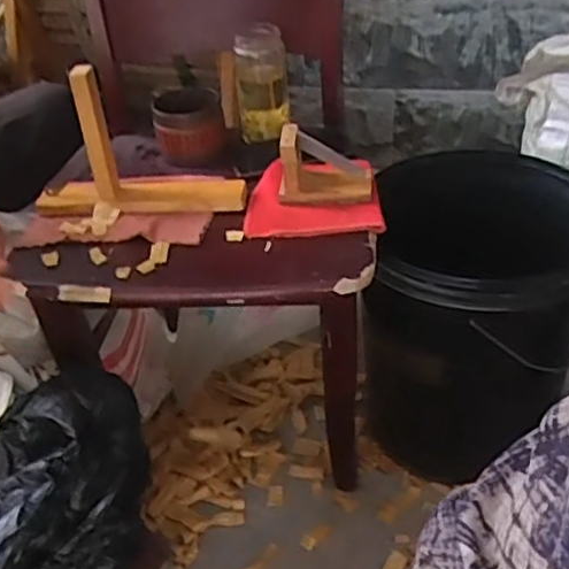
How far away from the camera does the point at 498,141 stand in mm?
1666

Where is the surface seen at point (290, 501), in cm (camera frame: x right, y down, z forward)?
(0.9, 32.6, 105.3)

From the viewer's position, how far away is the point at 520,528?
30.3cm

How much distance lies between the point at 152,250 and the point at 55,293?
0.120 metres

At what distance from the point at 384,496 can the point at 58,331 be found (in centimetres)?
52.5

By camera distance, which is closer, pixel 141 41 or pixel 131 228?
pixel 131 228

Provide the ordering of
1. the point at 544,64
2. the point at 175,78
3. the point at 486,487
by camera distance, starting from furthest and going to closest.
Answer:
the point at 175,78
the point at 544,64
the point at 486,487

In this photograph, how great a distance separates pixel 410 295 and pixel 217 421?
46.0 centimetres

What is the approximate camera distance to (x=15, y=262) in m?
0.843

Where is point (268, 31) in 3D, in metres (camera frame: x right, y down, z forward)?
(-0.022, -0.345, 0.979)

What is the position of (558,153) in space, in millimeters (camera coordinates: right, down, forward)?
(515, -246, 1338)

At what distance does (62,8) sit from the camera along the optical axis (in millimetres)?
1626

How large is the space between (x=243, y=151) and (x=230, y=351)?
43.0 centimetres

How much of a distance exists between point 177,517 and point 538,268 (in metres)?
0.634

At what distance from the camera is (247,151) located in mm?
1045

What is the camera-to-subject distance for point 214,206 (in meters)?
0.879

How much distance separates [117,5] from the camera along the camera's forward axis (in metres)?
1.047

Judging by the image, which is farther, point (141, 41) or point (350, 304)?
point (141, 41)

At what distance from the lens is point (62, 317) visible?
890mm

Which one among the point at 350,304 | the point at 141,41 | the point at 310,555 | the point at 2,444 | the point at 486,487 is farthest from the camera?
the point at 141,41

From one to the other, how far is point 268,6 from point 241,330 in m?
0.556

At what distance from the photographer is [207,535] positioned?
3.362 ft

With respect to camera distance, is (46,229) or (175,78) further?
(175,78)
